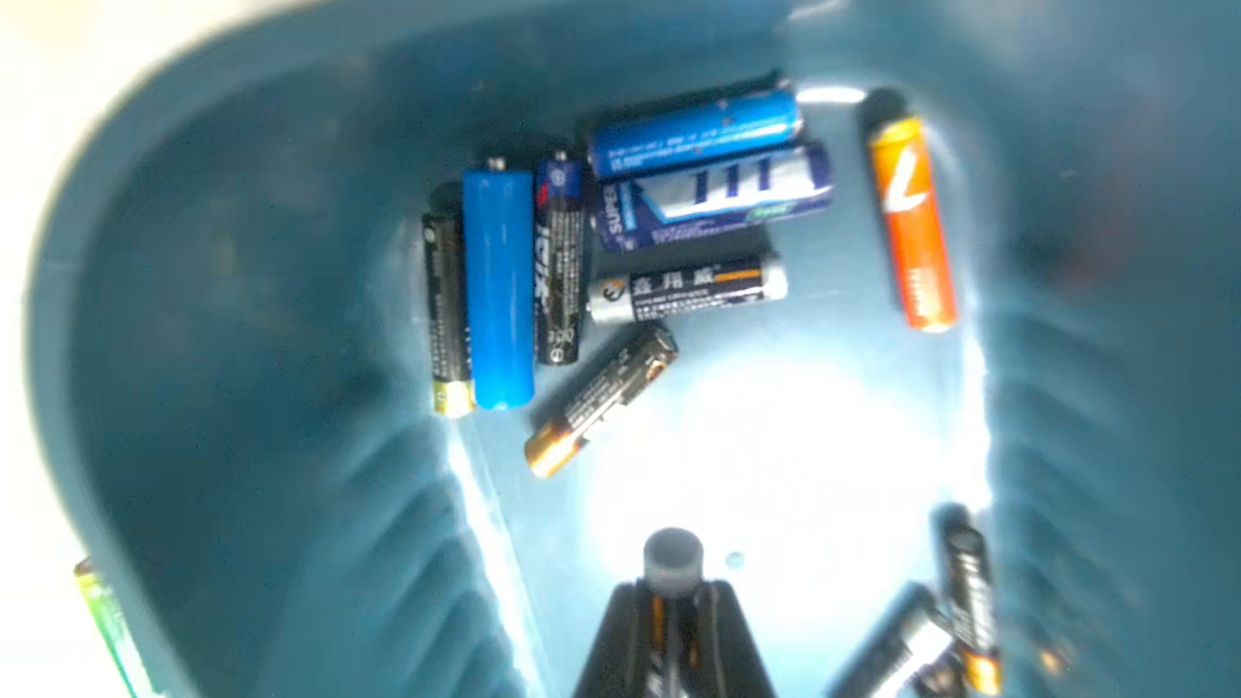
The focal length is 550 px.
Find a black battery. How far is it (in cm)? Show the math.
Location: (606, 397)
Edges: (531, 470), (669, 333)
Apparent size = √((669 − 531)² + (470 − 333)²) = 194 px
Actual size ≈ 4.5 cm
Distance = focal length × actual size / apparent size = 550 × 4.5 / 194 = 12.8 cm
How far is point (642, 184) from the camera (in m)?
0.109
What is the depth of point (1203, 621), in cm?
9.2
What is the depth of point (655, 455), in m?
0.139
